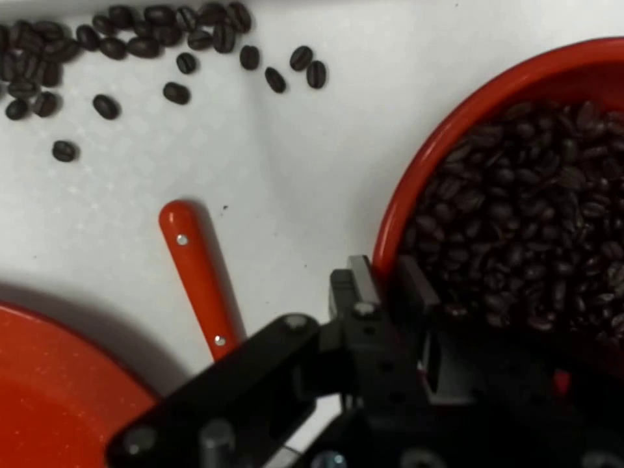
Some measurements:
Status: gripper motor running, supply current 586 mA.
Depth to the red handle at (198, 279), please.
21.0 cm, roughly.
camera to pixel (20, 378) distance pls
That's 22.0 cm.
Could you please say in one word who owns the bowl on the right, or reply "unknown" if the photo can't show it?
Unknown
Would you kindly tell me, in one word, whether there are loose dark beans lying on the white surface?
Yes
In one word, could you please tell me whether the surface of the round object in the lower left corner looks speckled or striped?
Speckled
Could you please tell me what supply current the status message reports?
The reported supply current is 586 mA.
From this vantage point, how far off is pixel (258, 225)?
It's roughly 21.8 cm from the lens.
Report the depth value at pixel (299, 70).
The camera is 20.1 cm from pixel (299, 70).
